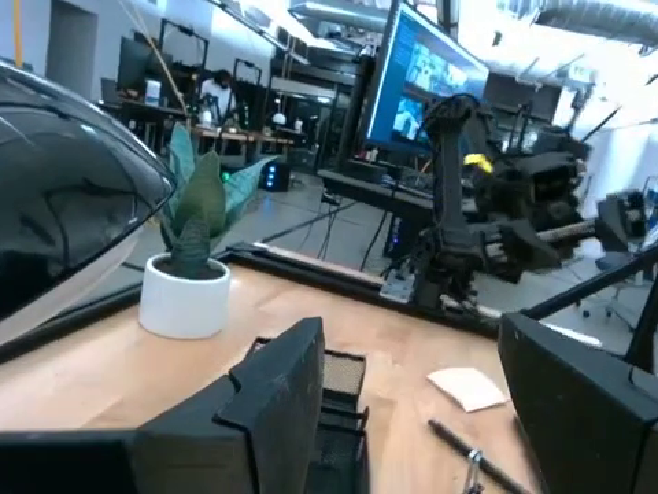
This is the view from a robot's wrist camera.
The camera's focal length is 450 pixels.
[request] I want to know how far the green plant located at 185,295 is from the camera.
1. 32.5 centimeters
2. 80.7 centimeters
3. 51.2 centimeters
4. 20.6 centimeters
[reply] 3
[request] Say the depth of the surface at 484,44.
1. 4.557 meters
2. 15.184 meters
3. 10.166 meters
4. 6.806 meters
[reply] 1
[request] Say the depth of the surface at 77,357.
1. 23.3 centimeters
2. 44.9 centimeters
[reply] 2
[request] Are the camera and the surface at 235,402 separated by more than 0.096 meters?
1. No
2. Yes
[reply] 1
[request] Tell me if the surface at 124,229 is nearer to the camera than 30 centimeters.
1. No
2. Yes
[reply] 2
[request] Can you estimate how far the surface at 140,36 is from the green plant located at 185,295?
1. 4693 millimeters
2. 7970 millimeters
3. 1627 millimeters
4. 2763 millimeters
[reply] 1
